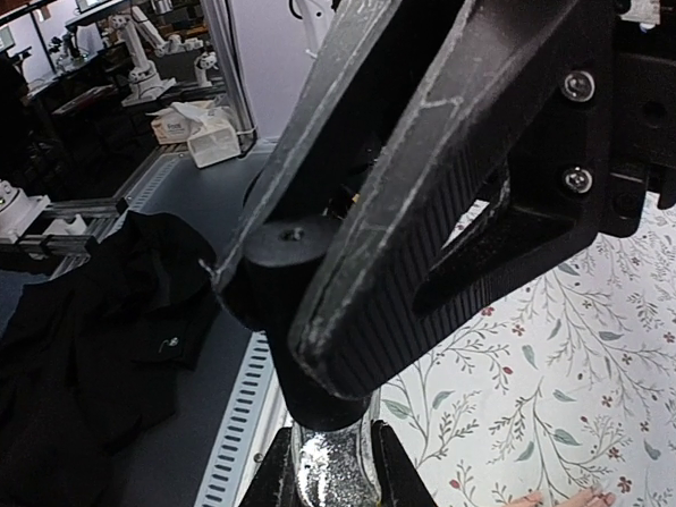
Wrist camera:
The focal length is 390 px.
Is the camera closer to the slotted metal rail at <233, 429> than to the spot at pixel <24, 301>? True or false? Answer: True
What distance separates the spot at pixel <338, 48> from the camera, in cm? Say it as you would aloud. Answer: Seven centimetres
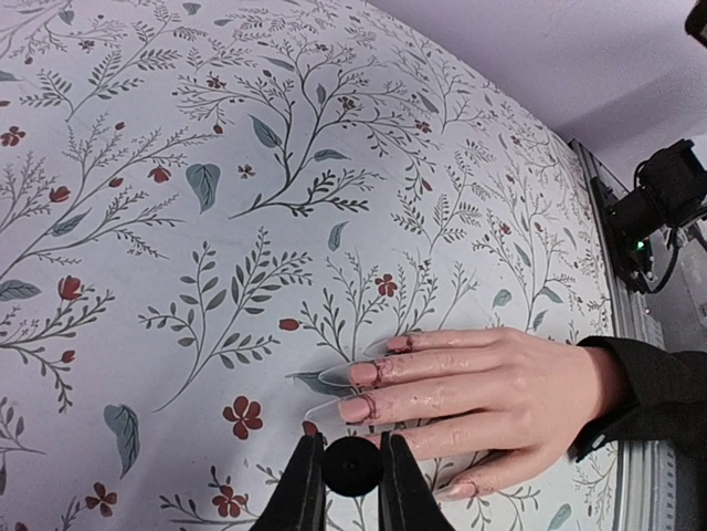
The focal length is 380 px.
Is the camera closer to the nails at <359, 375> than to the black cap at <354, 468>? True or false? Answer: False
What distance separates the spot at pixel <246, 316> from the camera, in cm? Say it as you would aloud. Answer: Sixteen centimetres
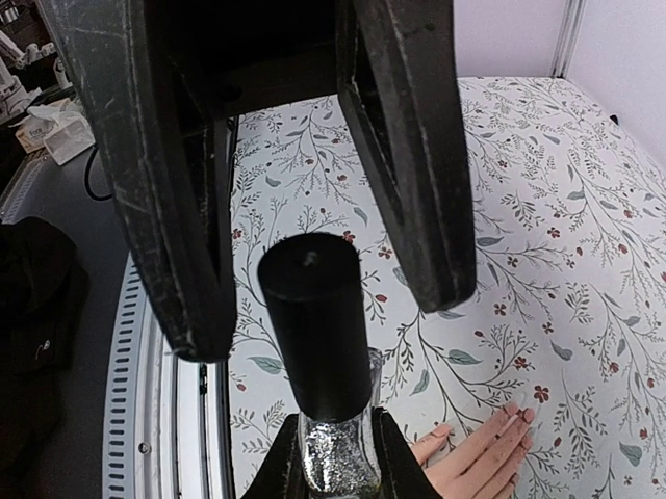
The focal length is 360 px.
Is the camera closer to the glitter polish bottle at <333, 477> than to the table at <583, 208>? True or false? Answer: True
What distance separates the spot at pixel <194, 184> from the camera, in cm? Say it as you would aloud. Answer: Seven centimetres
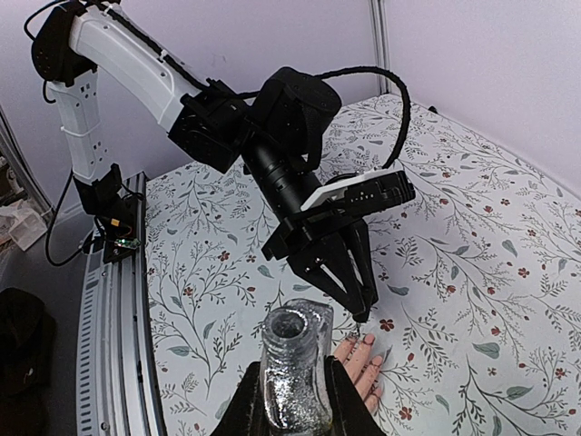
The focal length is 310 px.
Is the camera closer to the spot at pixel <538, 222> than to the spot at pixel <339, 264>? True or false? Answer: False
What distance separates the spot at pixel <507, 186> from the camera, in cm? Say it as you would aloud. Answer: Forty-four centimetres
